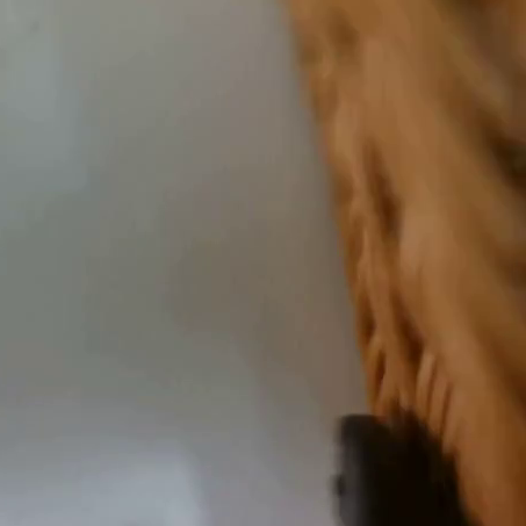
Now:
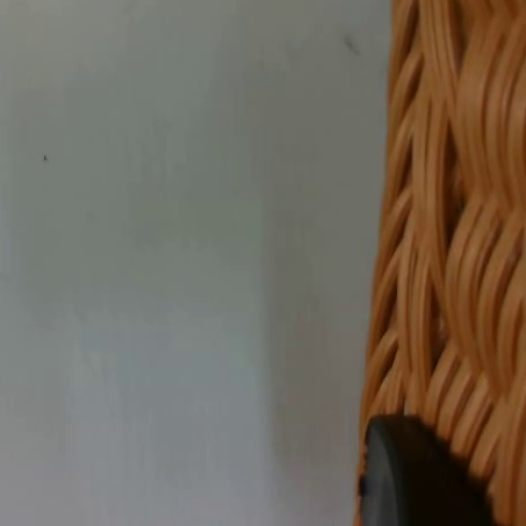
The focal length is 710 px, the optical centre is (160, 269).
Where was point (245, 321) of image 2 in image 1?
out of view
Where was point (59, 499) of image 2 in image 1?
out of view
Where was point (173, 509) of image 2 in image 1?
out of view
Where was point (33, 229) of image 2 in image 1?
out of view
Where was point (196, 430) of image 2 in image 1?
out of view
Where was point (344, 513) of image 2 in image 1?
out of view
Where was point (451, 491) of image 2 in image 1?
on the gripper
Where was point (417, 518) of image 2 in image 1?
on the gripper
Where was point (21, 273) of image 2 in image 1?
out of view
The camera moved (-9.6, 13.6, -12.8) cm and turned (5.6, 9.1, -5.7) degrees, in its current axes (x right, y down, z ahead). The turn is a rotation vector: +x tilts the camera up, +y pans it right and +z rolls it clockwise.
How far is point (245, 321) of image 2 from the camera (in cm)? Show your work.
Match in image 1: out of view, so can't triangulate
Depth by eye ≈ 24.5 cm
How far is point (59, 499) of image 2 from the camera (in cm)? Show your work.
Match in image 1: out of view, so can't triangulate
Depth by eye ≈ 22.2 cm
